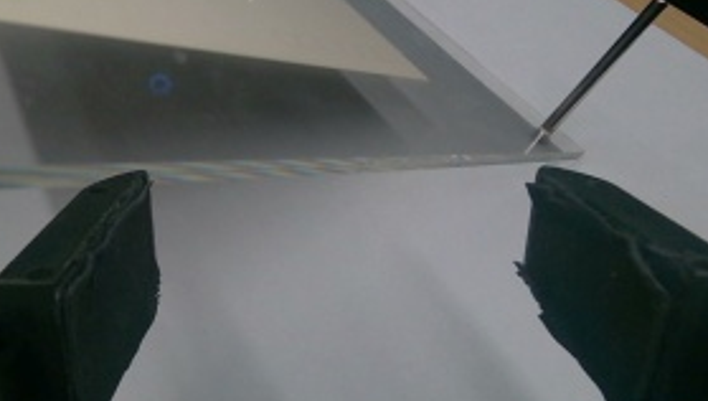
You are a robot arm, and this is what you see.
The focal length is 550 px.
Input: I need to know if pixel (386, 77) is closer than 0.6 m to the camera. True or false?
Output: True.
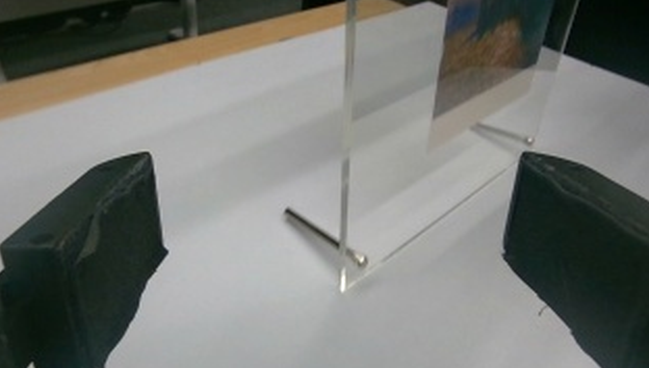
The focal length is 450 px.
Input: I need to know if pixel (421, 252) is closer than 0.53 m to the camera. True or false?
Output: True.
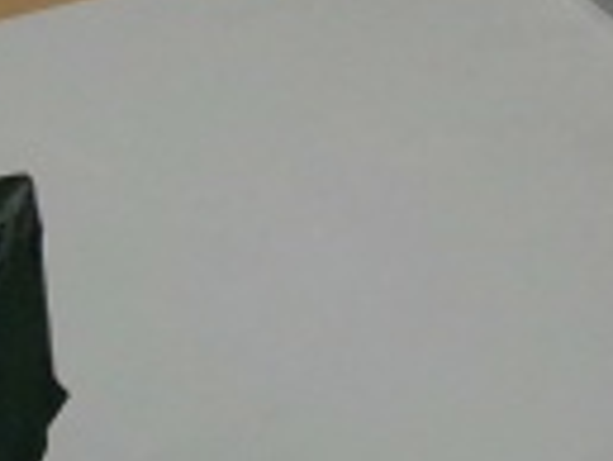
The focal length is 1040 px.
Input: I need to know if pixel (239, 73) is closer than 0.7 m to the camera. True or false?
Output: True.
